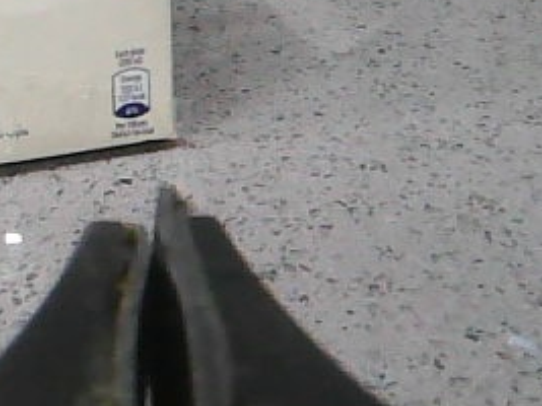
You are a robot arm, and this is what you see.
Prompt: What distance separates pixel column 193, row 210 from the camera?
1: 6.9 in
2: 14.1 in
3: 9.9 in
Response: 3: 9.9 in

Prompt: Pixel column 315, row 281 vs pixel column 167, row 370: is the first one nearer the camera?
1: No
2: Yes
Response: 1: No

Prompt: What depth would a depth sensor at the camera report for pixel column 526, row 258?
1: 9.3 in
2: 4.3 in
Response: 1: 9.3 in

Prompt: Can you see whether pixel column 378, row 348 or pixel column 88, row 177 is farther from the camera?
1: pixel column 88, row 177
2: pixel column 378, row 348
Response: 1: pixel column 88, row 177

Prompt: In the actual world, pixel column 173, row 195 is how far from pixel column 88, row 177?
1: 2.5 in
2: 1.2 in
Response: 2: 1.2 in

